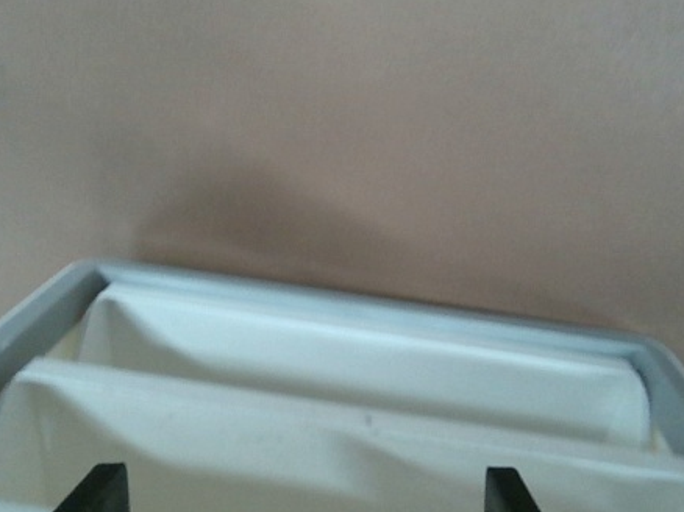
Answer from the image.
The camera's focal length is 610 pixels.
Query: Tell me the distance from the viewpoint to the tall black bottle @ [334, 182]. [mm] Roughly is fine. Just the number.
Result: can't see any tall black bottle
Query: Can you tell how far the stepped cream drawer fronts @ [356, 437] is from the camera, in mm? Roughly is fine. Just the number.
Result: 217
Query: Could you estimate how far the surface at [100, 476] is from the camera, in mm? Roughly is fine. Just the number.
Result: 138
Query: Give me the depth of the surface at [275, 145]. [mm] Roughly is fine. Just the number.
Result: 274
